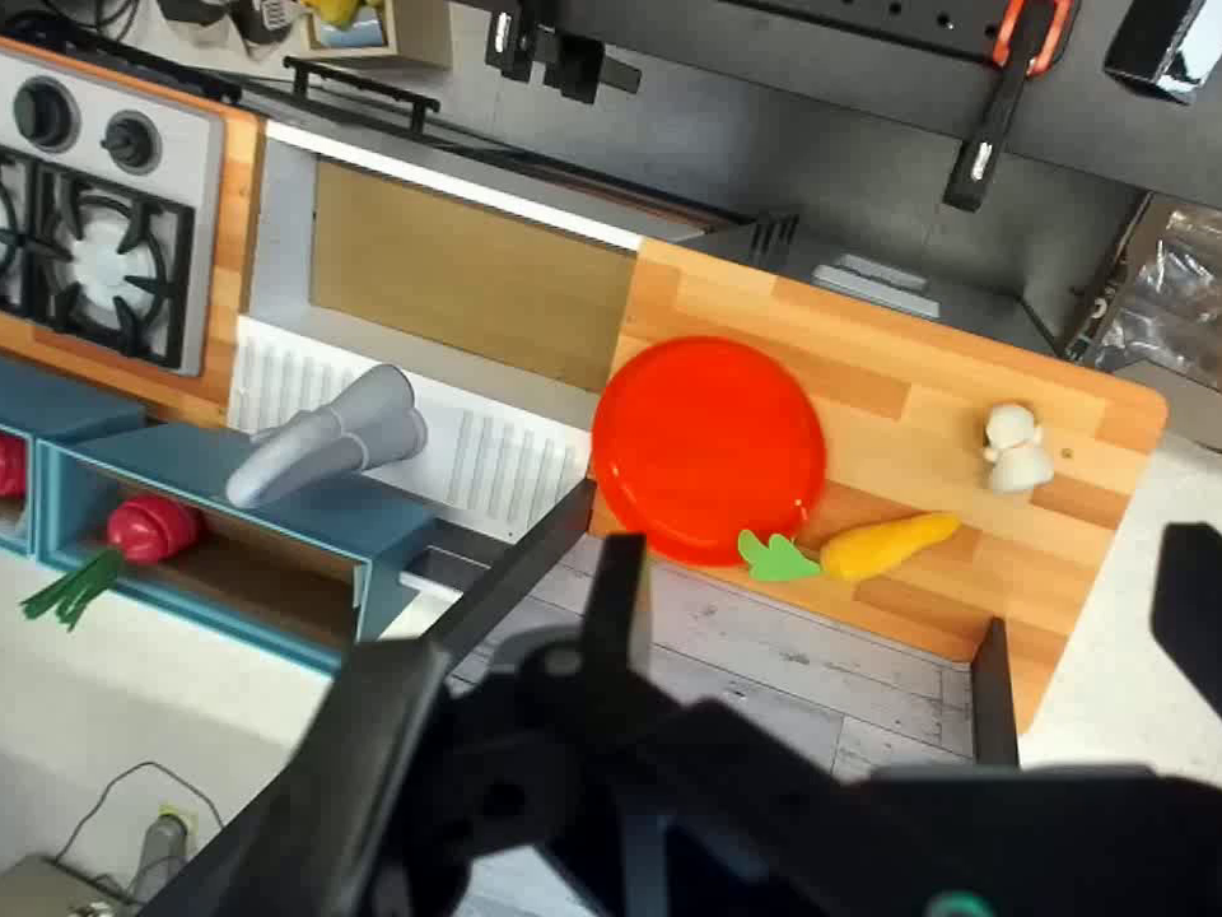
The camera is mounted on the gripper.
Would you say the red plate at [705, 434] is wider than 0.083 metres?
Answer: Yes.
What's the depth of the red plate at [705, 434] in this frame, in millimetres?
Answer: 720
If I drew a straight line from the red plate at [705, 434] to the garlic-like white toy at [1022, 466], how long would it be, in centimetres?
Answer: 23.6
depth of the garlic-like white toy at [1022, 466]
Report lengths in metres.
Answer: 0.658
